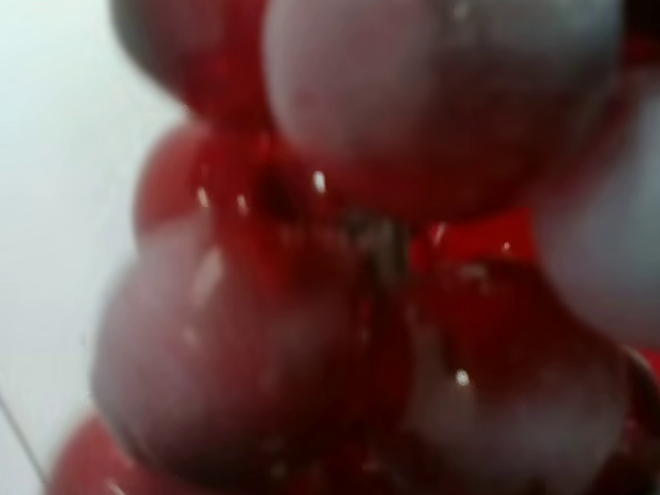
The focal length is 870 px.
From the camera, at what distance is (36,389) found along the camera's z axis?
564 millimetres

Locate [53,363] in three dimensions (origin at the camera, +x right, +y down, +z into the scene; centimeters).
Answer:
(-17.9, 7.5, 57.8)

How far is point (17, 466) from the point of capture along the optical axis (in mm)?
553

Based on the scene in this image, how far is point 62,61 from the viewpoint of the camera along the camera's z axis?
58.4 centimetres

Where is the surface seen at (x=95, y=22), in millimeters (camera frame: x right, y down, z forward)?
(-158, -152, 612)

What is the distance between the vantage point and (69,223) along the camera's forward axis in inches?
23.22

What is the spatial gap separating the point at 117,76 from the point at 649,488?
23.21 inches

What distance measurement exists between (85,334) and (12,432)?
0.08 meters

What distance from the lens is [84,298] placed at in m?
0.60

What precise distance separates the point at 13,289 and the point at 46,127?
106 millimetres

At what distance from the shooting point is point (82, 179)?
23.65 inches

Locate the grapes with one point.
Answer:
(377, 305)

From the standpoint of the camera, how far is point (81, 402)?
23.69 inches

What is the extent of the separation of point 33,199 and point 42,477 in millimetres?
177

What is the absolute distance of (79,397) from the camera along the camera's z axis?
1.970 feet
